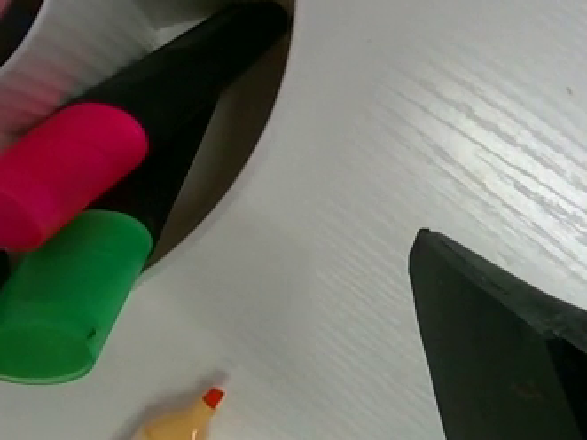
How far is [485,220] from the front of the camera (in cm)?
23.6

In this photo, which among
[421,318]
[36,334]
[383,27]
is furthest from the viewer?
[383,27]

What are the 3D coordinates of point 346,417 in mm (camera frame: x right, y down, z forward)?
(17, 64, 238)

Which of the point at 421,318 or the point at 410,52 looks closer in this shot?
the point at 421,318

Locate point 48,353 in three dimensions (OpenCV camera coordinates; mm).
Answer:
(-36, 20, 103)

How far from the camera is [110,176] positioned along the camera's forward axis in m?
0.123

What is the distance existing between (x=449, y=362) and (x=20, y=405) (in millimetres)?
164

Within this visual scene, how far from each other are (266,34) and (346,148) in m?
0.074

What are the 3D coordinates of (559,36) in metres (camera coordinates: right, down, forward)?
(0.087, -0.061, 0.234)

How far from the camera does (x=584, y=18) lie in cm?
23.3

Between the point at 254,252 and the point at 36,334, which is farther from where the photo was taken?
the point at 254,252

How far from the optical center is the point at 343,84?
233 mm

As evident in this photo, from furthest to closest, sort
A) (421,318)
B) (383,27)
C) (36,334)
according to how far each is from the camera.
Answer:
(383,27) → (421,318) → (36,334)

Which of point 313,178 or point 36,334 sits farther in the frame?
point 313,178

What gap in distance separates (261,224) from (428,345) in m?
0.100

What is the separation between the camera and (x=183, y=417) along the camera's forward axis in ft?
0.751

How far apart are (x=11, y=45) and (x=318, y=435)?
16.7 centimetres

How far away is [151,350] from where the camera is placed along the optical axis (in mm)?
236

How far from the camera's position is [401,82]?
233 mm

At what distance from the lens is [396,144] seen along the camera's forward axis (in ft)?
0.768

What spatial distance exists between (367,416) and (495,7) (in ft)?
0.462

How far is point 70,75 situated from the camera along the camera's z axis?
13.3cm

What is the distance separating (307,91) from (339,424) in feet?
0.362
